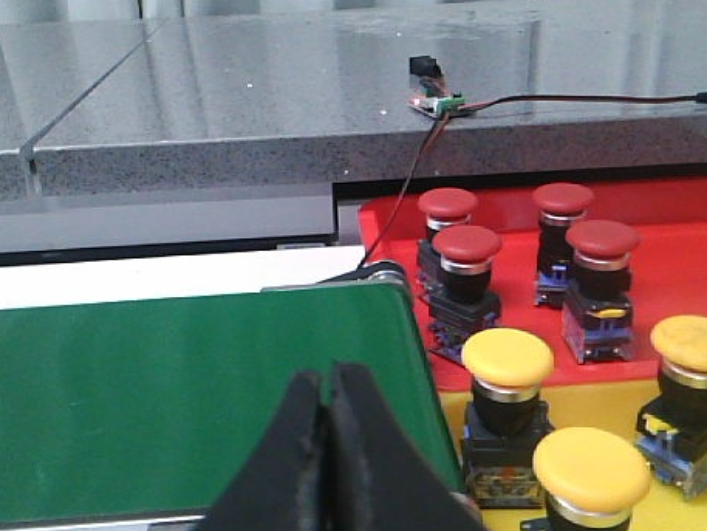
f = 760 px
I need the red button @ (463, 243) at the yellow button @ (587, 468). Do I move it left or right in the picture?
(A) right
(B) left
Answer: A
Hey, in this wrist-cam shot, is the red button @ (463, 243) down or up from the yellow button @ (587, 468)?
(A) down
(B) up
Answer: B
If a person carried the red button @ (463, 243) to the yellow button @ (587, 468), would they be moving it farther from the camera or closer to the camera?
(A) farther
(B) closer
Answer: B
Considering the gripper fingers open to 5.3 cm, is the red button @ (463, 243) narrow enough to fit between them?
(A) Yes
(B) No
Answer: A
